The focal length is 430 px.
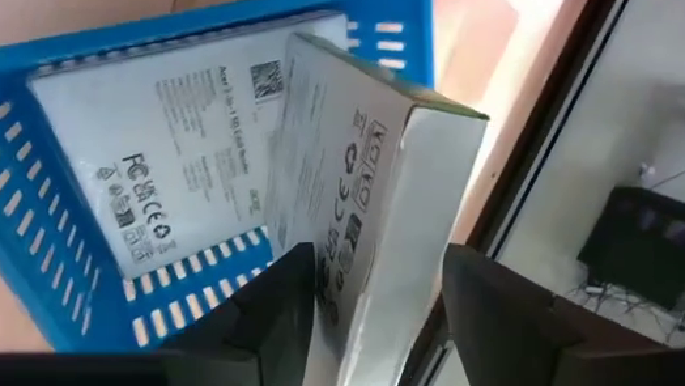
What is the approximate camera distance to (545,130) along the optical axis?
11.30 inches

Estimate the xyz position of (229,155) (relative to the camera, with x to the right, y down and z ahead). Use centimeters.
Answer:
(-4.6, -1.5, 17.3)

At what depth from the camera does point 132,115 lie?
14.6 centimetres

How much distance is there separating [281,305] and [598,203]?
8.170 feet

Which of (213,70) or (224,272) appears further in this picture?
(224,272)

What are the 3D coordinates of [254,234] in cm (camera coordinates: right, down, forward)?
(-4.1, 1.9, 19.8)

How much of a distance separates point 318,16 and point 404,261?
10.0 centimetres

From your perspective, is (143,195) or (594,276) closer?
(143,195)

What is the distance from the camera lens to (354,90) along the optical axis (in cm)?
9.6

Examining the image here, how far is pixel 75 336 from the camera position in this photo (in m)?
0.138

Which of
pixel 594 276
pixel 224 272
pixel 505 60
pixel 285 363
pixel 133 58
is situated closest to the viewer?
pixel 285 363

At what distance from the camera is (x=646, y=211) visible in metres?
2.121

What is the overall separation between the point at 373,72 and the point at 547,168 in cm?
24.6

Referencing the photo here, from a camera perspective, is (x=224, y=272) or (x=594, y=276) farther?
(x=594, y=276)

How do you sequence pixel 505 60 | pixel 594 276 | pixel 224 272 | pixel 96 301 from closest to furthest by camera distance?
1. pixel 96 301
2. pixel 224 272
3. pixel 505 60
4. pixel 594 276

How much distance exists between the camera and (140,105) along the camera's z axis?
145 millimetres

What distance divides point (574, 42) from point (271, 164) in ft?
0.779

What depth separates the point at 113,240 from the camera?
165 millimetres

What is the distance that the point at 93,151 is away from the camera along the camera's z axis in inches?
5.68

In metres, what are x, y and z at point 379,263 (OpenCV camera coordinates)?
(0.008, 0.014, 0.086)

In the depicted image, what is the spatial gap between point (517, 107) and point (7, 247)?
0.915ft

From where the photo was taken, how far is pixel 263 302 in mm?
72

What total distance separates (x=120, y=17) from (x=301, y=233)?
0.342ft
